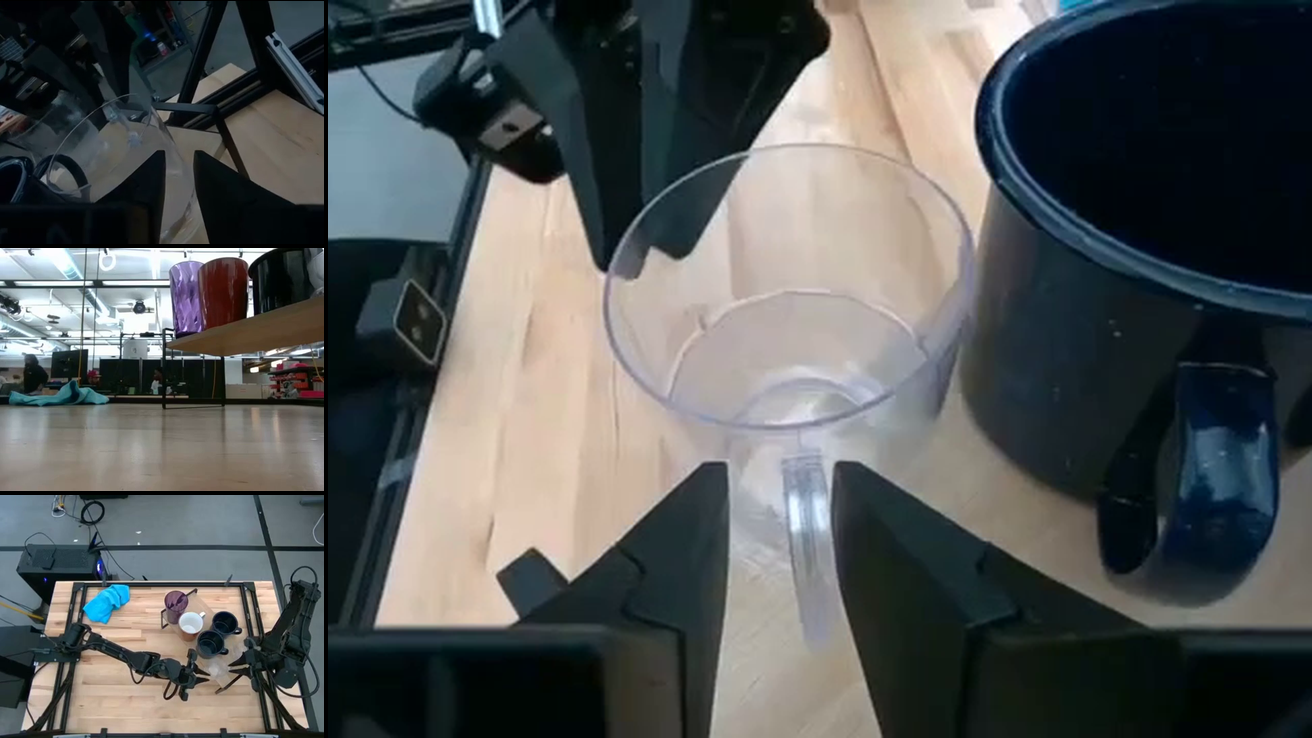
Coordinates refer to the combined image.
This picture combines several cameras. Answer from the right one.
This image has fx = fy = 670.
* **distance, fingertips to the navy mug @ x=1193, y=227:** 16cm
